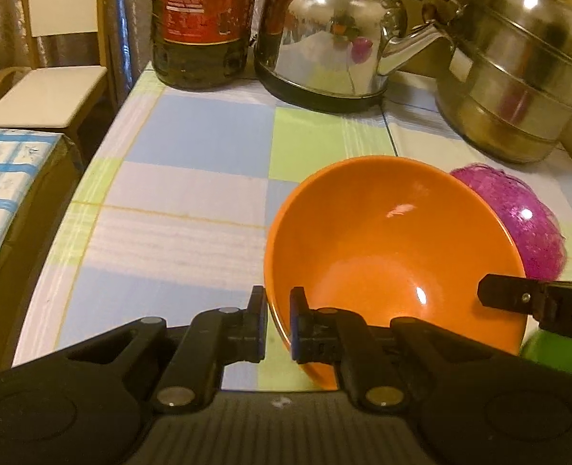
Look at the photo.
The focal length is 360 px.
Who's farther from the camera here, point [217, 169] or point [309, 189]?
Point [217, 169]
ok so point [199, 213] and point [569, 158], which one is further away from the camera in this shot
Point [569, 158]
Looking at this photo, what's the depth of point [339, 120] in inches?
19.8 inches
Ranking point [512, 342] and point [13, 94] by distance from the camera, which comes out farther?
Point [13, 94]
Not the pixel distance, the real one: how far is point [13, 94] from point [309, 189] in inches?
53.1 inches
